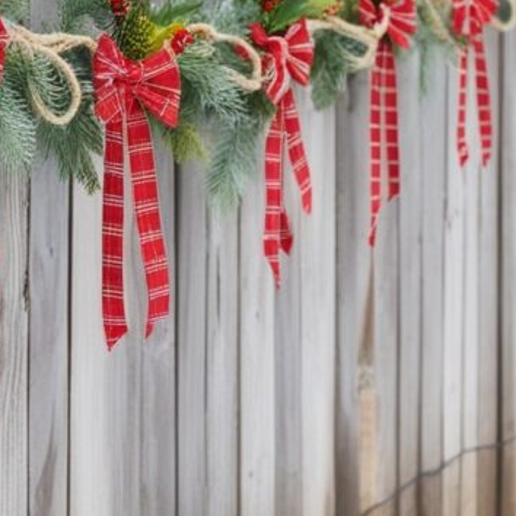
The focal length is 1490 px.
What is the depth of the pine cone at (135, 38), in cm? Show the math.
Edge pixels: (135, 11), (135, 60)
True size ~ 7.7 cm
Apparent size = 60 - 11 = 49 px
Distance from the camera = focal length * true size / apparent size = 1490 * 7.7 / 49 = 234.1 cm
